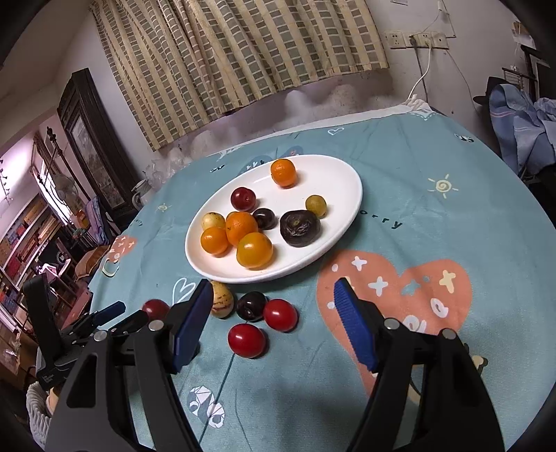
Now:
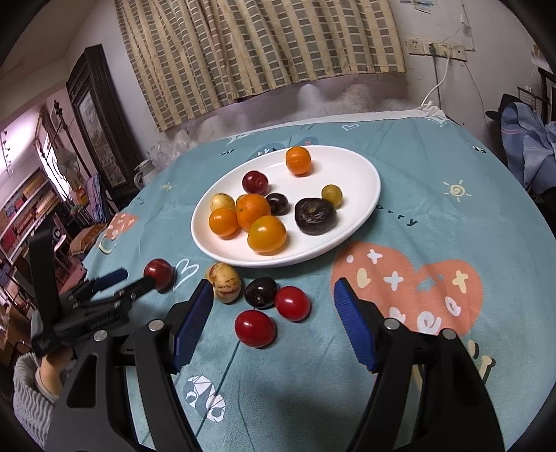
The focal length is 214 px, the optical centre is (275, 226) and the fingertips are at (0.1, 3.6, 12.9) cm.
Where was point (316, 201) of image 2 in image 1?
[299, 213]
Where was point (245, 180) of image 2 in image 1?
[233, 197]
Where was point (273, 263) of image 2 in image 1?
[261, 278]
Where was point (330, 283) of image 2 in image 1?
[316, 293]
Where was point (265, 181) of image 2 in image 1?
[253, 196]
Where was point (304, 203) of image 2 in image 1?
[288, 217]
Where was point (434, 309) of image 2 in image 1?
[419, 313]
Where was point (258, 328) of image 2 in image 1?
[250, 340]
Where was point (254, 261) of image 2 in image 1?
[244, 277]
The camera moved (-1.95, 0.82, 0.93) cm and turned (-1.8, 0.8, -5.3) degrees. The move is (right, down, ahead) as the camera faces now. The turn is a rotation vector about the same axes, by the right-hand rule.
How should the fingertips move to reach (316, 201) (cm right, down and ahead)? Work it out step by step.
In image 1: (299, 213)
Lens distortion: small
Without the rotation = (299, 213) rotated by (1.8, -0.8, 5.3) degrees = (297, 208)
Disparity in x = 297 - 316 = -19 px
Pixels from centre = 297 - 275 = 22 px
Depth = (focal length × move right - pixels from centre × move ahead) / disparity = (214 × (-1.95) - 22 × 0.93) / (-19) = (-417.3 - 20.46) / (-19) = -437.76 / (-19) = 23.0 cm
Right of the camera = (x - centre x) × depth / focal length = (316 - 275) × 23.0 / 214 = 4.4 cm
Down from the camera = (y - centre y) × depth / focal length = (201 - 226) × 23.0 / 214 = -2.7 cm
From the fingertips = (right, down, depth) - fingertips = (4.4, -2.7, 23.0) - (0.1, 3.6, 12.9) = (4.3, -6.3, 10.1) cm
Between the fingers? no
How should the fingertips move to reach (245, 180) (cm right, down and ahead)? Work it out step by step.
In image 1: (233, 197)
Lens distortion: small
Without the rotation = (233, 197) rotated by (1.8, -0.8, 5.3) degrees = (233, 186)
Disparity in x = 233 - 245 = -12 px
Pixels from centre = 233 - 275 = -42 px
Depth = (focal length × move right - pixels from centre × move ahead) / disparity = (214 × (-1.95) - (-42) × 0.93) / (-12) = (-417.3 - (-39.06)) / (-12) = -378.24 / (-12) = 31.5 cm
Right of the camera ≈ -4.5 cm
Down from the camera ≈ -7.0 cm
From the fingertips = (right, down, depth) - fingertips = (-4.5, -7.0, 31.5) - (0.1, 3.6, 12.9) = (-4.6, -10.6, 18.6) cm
Between the fingers? no
